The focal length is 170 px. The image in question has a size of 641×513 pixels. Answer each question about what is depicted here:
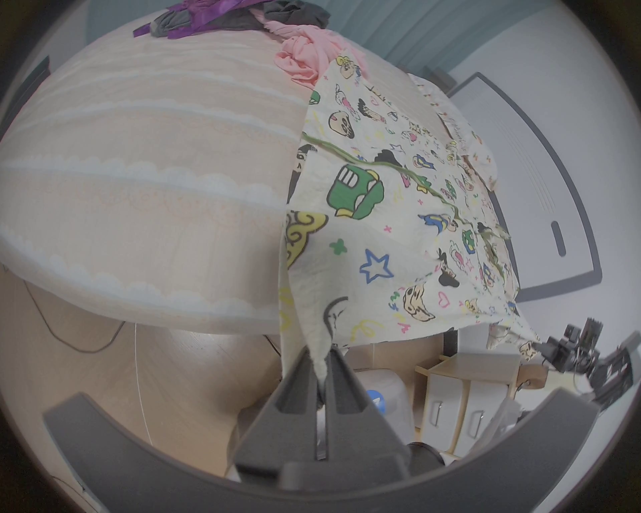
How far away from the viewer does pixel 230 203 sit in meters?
0.100

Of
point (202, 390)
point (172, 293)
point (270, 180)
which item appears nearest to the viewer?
point (172, 293)

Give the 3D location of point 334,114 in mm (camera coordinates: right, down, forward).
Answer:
(17, -169, 169)

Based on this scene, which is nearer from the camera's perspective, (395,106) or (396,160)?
(396,160)

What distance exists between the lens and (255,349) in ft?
1.462

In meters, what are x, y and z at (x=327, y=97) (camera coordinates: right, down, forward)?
(0.010, -0.207, 0.175)

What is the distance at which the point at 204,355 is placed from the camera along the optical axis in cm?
37.9

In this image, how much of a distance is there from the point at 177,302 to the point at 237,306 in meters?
0.037

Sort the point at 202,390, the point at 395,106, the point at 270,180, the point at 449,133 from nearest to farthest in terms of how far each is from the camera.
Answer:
1. the point at 270,180
2. the point at 395,106
3. the point at 202,390
4. the point at 449,133

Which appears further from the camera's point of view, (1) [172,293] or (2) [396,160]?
(2) [396,160]

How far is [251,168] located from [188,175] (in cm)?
4.4

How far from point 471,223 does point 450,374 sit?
630 mm

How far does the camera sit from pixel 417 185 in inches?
7.14

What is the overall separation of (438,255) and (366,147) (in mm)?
153

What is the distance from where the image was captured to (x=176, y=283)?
8.1cm

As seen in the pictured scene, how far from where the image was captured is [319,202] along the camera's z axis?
0.399ft

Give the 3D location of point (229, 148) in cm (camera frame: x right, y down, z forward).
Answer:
(-6.7, -8.0, 10.7)

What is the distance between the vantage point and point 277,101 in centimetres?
14.6

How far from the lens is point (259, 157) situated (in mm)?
116

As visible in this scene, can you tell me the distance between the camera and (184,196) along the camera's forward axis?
88mm

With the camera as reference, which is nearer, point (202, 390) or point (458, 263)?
point (458, 263)

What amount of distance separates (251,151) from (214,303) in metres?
0.111

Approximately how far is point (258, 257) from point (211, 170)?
69 mm
